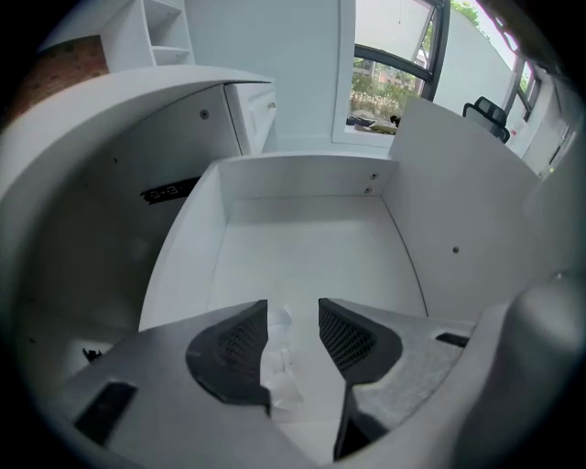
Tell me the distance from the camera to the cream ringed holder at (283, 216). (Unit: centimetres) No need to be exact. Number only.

Not visible

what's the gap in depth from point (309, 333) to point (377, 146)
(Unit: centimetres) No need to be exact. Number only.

85

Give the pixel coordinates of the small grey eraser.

No small grey eraser in view

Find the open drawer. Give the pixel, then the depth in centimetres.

(298, 247), 20 cm

